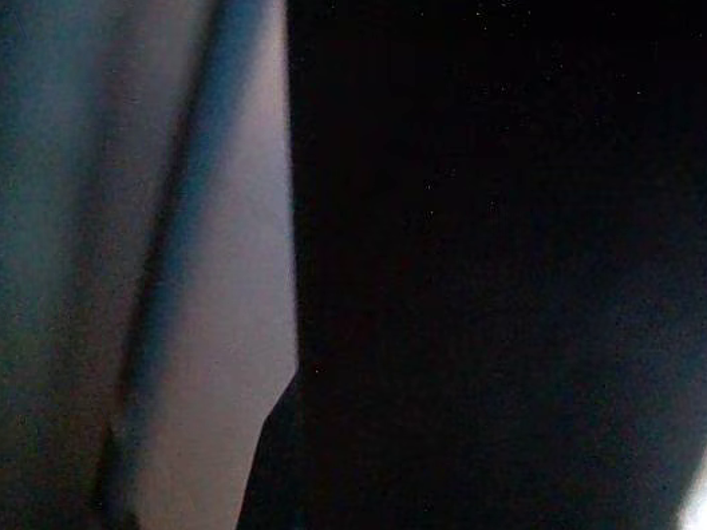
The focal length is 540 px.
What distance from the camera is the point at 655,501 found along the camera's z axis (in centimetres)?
6.7

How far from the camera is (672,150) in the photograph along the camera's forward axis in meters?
0.052

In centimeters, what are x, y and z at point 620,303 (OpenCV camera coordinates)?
(2.9, 0.4, 5.7)

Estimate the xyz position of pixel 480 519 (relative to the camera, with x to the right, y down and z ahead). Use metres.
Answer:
(0.016, 0.031, 0.066)

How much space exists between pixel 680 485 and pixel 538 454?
2.1cm

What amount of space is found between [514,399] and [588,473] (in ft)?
0.046

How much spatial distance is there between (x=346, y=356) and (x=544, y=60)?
0.035 m

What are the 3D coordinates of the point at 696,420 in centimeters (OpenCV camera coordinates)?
(4.0, 1.8, 6.3)

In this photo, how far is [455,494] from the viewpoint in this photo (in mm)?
65

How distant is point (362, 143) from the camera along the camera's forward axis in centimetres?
5.1

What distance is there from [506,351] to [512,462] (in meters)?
0.015

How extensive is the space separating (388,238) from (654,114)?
0.090 feet

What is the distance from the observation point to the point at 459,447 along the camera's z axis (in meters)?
0.063

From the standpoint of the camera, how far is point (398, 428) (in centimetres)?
6.1

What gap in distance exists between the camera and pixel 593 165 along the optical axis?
0.052 meters

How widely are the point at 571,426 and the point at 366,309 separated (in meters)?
0.029

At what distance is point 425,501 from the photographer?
6.5 centimetres

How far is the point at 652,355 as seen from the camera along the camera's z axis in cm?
5.9
